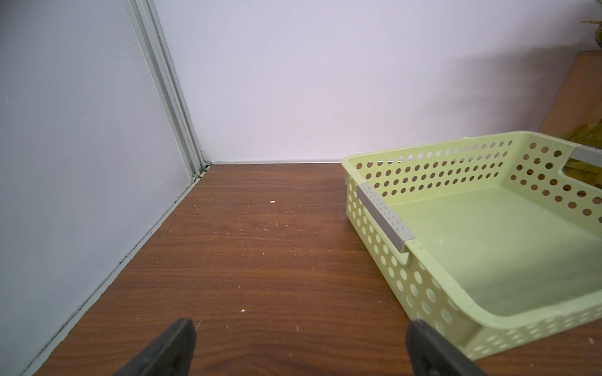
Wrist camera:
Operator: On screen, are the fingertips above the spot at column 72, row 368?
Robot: Yes
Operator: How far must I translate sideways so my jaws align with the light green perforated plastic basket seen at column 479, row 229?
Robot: Right 0.235 metres
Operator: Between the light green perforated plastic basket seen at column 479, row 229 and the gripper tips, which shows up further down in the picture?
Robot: The gripper tips
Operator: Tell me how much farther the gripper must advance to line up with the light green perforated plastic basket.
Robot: 0.169 metres
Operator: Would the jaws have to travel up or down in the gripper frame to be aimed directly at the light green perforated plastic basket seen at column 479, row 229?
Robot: Down
